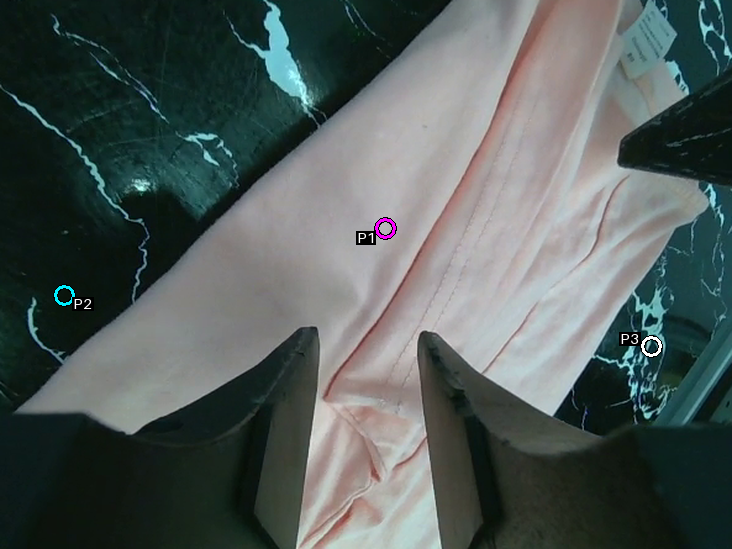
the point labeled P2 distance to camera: 14.0 cm
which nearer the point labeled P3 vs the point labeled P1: the point labeled P1
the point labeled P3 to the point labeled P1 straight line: 26.6 cm
